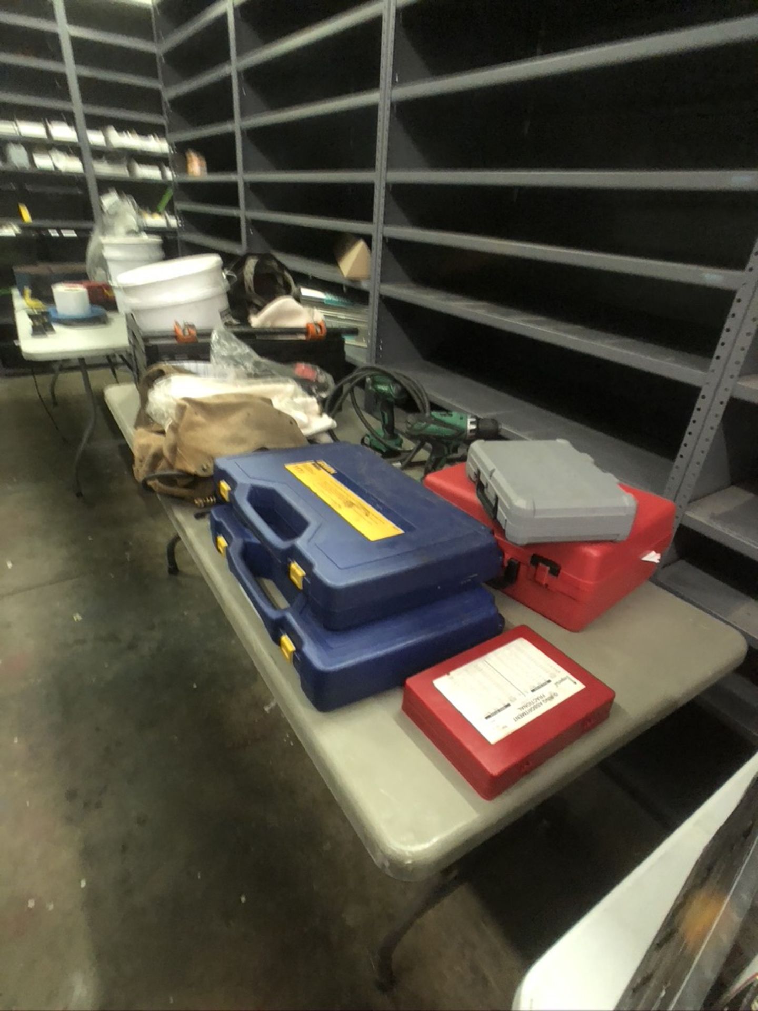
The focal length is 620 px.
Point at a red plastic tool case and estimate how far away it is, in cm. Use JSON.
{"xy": [571, 562], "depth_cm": 90.6}
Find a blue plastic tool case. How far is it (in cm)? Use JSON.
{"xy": [353, 647], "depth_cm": 78.8}
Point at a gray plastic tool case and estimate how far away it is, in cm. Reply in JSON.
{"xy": [549, 492], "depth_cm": 91.3}
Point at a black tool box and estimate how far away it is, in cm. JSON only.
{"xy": [252, 338], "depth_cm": 159.2}
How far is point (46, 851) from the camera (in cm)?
124.3
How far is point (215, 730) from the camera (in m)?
1.52
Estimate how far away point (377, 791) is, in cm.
70.9
